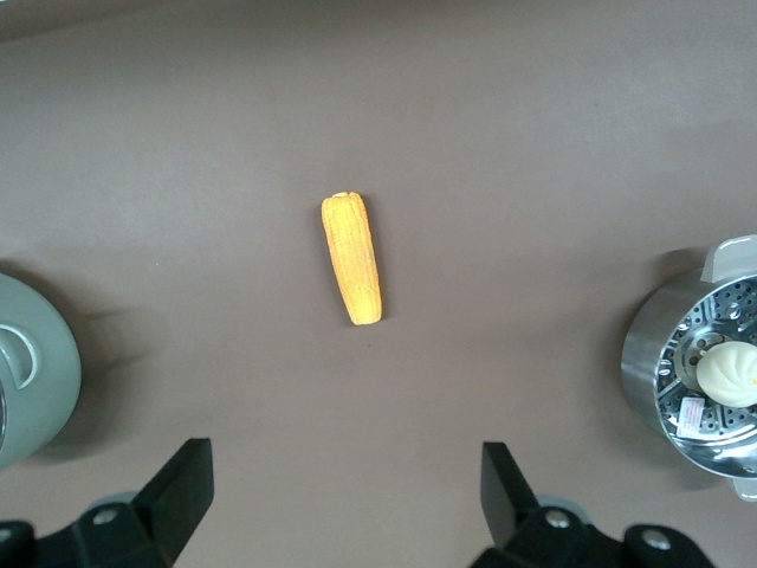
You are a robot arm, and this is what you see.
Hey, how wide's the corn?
~4.6 cm
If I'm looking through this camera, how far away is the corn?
~51.3 cm
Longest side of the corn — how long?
~15.5 cm
